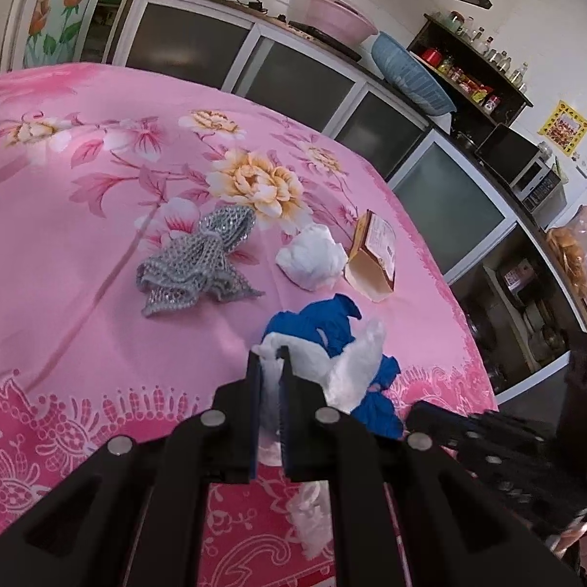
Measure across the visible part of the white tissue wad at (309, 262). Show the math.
Real size ~ 5.0 cm
Edge pixels: (290, 279), (335, 241)
Size in pixels = sqrt((335 - 290)**2 + (279 - 241)**2) = 59 px
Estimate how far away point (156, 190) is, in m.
0.237
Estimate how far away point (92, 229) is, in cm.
18.3
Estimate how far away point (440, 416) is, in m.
0.156
